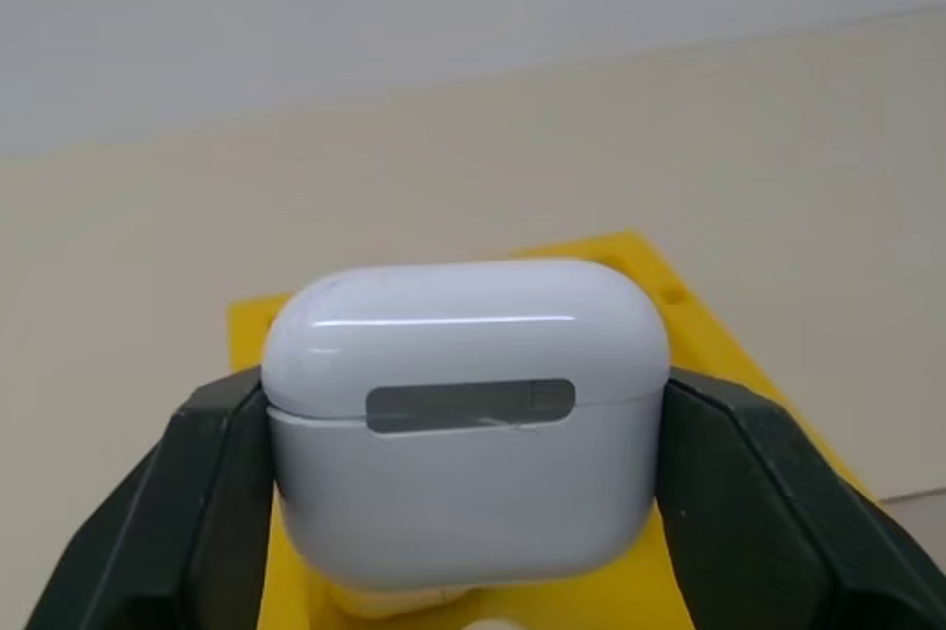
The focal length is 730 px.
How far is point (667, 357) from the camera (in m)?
0.088
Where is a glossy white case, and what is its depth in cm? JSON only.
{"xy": [463, 414], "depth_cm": 8.5}
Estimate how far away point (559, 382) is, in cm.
8.4
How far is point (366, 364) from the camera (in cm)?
8.3
